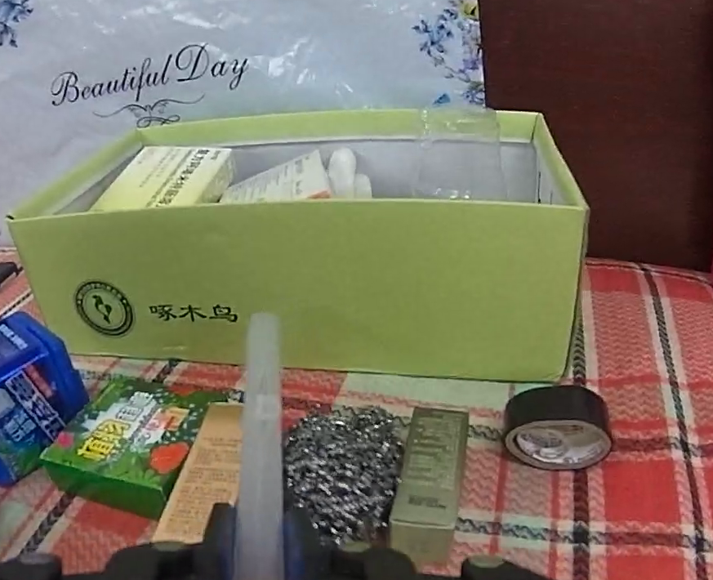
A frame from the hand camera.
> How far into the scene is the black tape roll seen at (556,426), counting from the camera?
22.5 cm
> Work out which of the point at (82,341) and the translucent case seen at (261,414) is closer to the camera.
the translucent case seen at (261,414)
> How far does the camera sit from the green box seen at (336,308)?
27.1 cm
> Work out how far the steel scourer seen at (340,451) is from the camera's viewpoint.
20.5 cm
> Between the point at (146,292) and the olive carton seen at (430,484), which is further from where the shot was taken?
the point at (146,292)
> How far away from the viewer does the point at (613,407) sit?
26.1 cm
